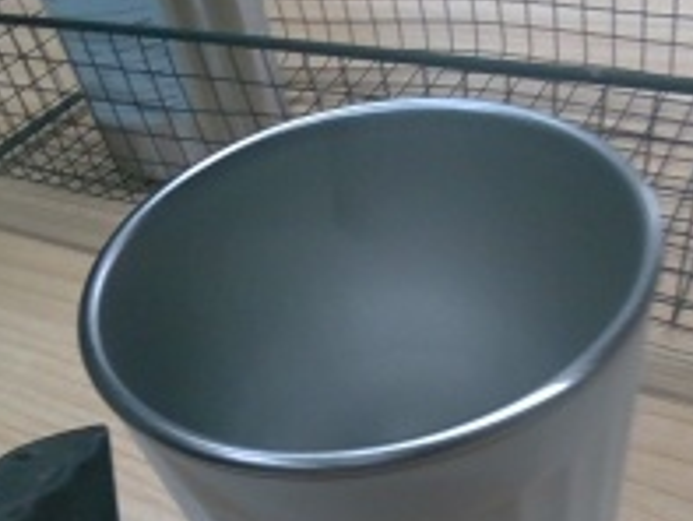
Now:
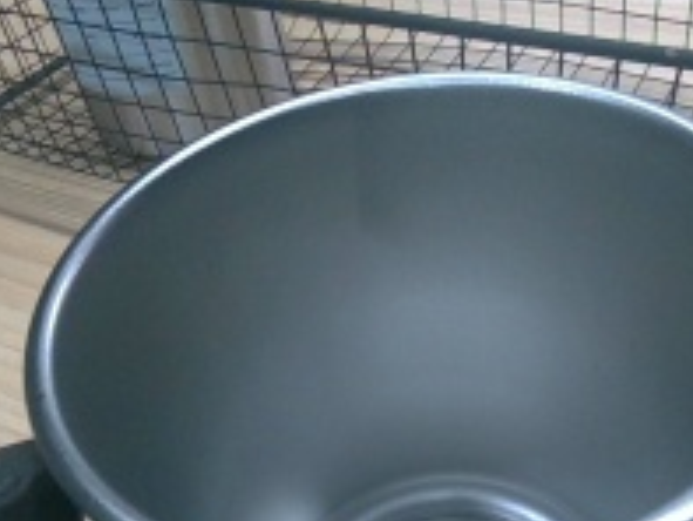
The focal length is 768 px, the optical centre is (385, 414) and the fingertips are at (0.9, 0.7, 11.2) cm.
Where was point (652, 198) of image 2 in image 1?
[557, 194]
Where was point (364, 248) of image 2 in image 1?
[337, 246]
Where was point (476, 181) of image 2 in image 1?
[424, 187]
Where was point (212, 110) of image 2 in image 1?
[214, 136]
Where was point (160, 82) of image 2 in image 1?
[167, 113]
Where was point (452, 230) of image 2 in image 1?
[408, 228]
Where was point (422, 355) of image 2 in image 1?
[392, 334]
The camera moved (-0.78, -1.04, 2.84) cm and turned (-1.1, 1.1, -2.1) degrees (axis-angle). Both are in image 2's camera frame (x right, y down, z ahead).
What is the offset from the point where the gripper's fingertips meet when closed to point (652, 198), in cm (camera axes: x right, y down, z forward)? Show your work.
In image 1: (557, 194)
Lens distortion: small
With the camera's turn undone = (557, 194) rotated by (1.1, -1.1, 2.1) degrees = (551, 185)
Shift in x = 551 - 652 = -101 px
Pixels from centre = 551 - 385 = 166 px
Depth = (focal length * move right - pixels from centre * move ahead) / shift = (768 * (-0.78) - 166 * 2.84) / (-101) = (-599.04 - 471.44) / (-101) = -1070.48 / (-101) = 10.6 cm
Right of the camera = (x - centre x) * depth / focal length = (652 - 385) * 10.6 / 768 = 3.7 cm
Down from the camera = (y - centre y) * depth / focal length = (198 - 414) * 10.6 / 768 = -3.0 cm
From the fingertips = (right, down, depth) - fingertips = (3.7, -3.0, 10.6) - (0.9, 0.7, 11.2) = (2.8, -3.7, -0.6) cm
If I closed now, would that point be between the fingertips? no
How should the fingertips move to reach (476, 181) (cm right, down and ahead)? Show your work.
In image 1: (424, 187)
Lens distortion: small
With the camera's turn undone = (424, 187) rotated by (1.1, -1.1, 2.1) degrees = (418, 172)
Shift in x = 418 - 476 = -58 px
Pixels from centre = 418 - 385 = 33 px
Depth = (focal length * move right - pixels from centre * move ahead) / shift = (768 * (-0.78) - 33 * 2.84) / (-58) = (-599.04 - 93.72) / (-58) = -692.76 / (-58) = 11.9 cm
Right of the camera = (x - centre x) * depth / focal length = (476 - 385) * 11.9 / 768 = 1.4 cm
Down from the camera = (y - centre y) * depth / focal length = (181 - 414) * 11.9 / 768 = -3.6 cm
From the fingertips = (right, down, depth) - fingertips = (1.4, -3.6, 11.9) - (0.9, 0.7, 11.2) = (0.5, -4.3, 0.7) cm
If I closed now, would that point be between the fingertips? no
